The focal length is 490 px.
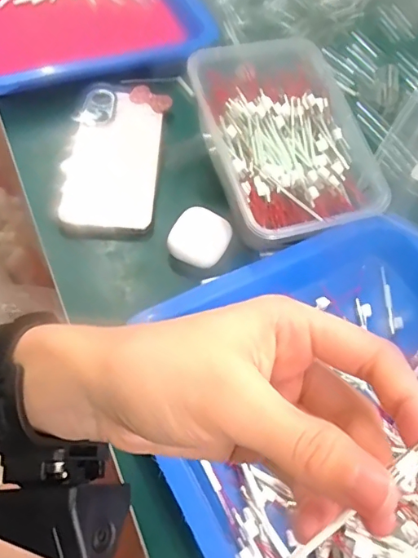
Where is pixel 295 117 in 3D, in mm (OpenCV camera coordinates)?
(70, -131, 400)

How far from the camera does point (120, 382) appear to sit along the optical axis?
0.168 meters

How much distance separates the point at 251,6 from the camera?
54.8 centimetres

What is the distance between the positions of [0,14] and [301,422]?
58.4cm

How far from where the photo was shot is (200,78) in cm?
38.0

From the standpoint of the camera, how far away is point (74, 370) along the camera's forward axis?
0.593 ft

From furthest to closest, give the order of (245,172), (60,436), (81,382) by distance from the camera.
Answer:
(245,172) > (60,436) > (81,382)

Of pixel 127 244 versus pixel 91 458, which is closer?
pixel 91 458

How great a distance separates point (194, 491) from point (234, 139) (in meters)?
0.252

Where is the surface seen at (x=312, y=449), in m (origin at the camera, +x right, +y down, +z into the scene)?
(0.031, 0.051, 0.149)

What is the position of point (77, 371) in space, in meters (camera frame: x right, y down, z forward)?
(-0.048, 0.034, 0.180)

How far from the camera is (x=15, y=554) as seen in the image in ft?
1.460

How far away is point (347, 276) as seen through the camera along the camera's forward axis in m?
0.399

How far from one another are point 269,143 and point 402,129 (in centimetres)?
15.3

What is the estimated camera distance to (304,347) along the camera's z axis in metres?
0.181

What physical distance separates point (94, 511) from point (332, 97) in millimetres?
348

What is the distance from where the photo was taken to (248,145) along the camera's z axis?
382mm

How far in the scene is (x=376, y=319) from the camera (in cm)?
37.8

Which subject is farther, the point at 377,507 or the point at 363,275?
the point at 363,275

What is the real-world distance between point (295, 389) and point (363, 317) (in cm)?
20.7

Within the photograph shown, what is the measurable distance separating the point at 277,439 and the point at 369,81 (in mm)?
481

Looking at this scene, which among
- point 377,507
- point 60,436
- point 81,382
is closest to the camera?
point 377,507

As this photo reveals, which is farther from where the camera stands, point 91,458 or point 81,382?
point 91,458
